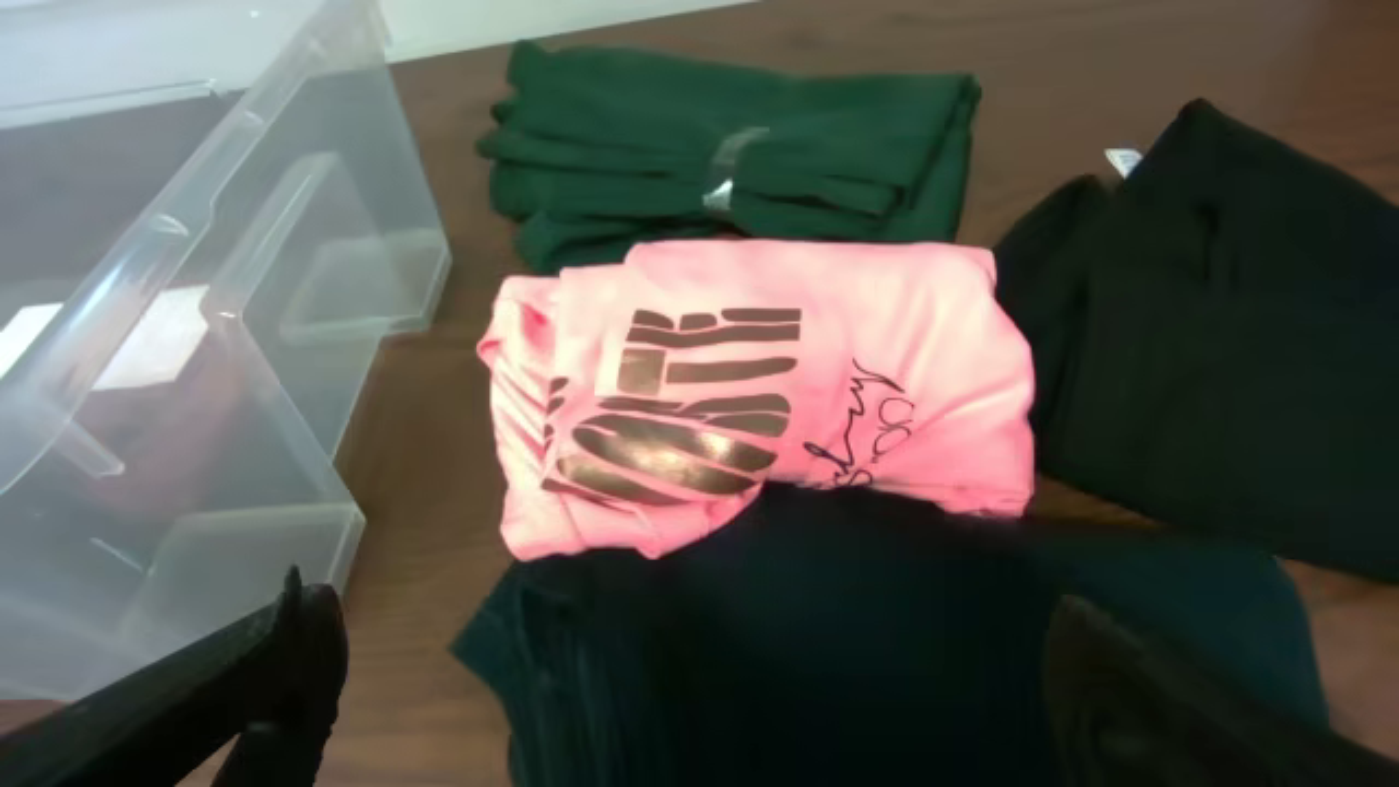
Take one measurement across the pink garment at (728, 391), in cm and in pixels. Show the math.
Physical size ≈ 17.9 cm
Edge pixels: (495, 418), (1027, 357)
Size in the image = √((1027 − 495)² + (418 − 357)²) = 535 px
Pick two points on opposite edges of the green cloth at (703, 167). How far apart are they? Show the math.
Physical size ≈ 25.0 cm
Edge pixels: (479, 152), (963, 186)
Size in the image = √((963 − 479)² + (186 − 152)²) = 485 px
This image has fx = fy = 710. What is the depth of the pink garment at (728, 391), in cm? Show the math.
Depth = focal length × physical size ÷ size in the image = 710 × 17.9 ÷ 535 = 23.8 cm
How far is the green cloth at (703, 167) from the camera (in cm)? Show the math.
Depth = focal length × physical size ÷ size in the image = 710 × 25.0 ÷ 485 = 36.6 cm
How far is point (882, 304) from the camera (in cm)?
25.0
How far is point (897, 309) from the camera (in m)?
0.247
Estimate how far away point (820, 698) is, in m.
0.184
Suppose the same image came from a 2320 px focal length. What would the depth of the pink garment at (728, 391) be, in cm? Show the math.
Depth = focal length × physical size ÷ size in the image = 2320 × 17.9 ÷ 535 = 77.6 cm
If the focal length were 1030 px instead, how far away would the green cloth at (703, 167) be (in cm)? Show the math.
Depth = focal length × physical size ÷ size in the image = 1030 × 25.0 ÷ 485 = 53.1 cm
